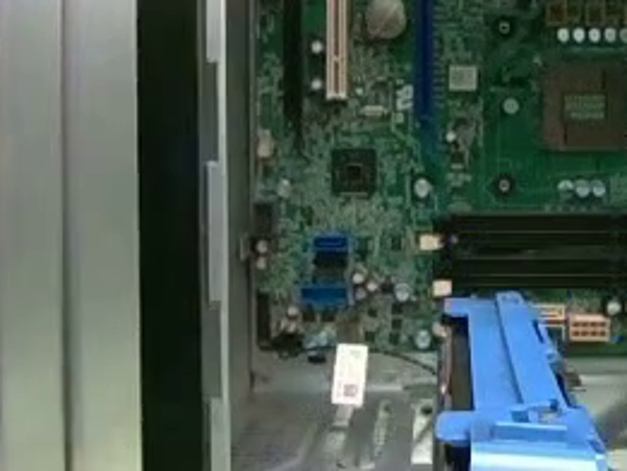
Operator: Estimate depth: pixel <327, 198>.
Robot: 45.5 cm.
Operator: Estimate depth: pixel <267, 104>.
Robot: 45.3 cm.
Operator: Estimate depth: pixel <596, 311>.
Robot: 44.0 cm.
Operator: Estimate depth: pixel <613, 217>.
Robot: 43.3 cm.
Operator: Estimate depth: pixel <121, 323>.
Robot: 49.8 cm.
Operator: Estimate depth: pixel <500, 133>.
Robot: 44.0 cm.
